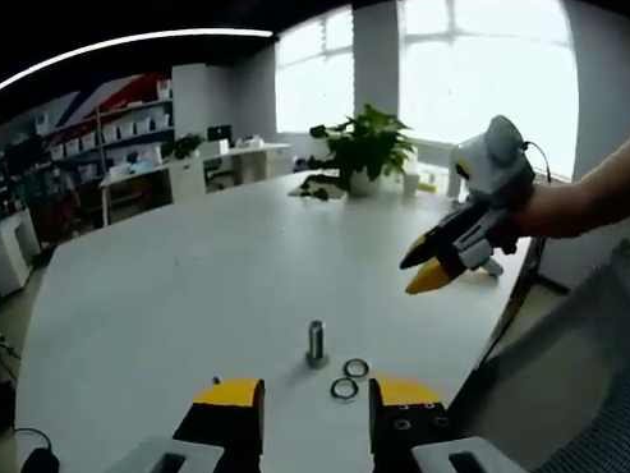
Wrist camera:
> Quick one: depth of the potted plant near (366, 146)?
about 933 millimeters
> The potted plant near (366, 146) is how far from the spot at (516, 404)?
about 1250 millimeters
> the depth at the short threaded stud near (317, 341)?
about 313 millimeters
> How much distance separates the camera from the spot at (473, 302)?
about 432 millimeters
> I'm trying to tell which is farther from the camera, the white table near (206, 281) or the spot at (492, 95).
the spot at (492, 95)
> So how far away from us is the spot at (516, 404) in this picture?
about 744 millimeters
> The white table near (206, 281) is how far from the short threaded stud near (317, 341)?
about 305 millimeters
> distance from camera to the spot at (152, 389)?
about 271 millimeters
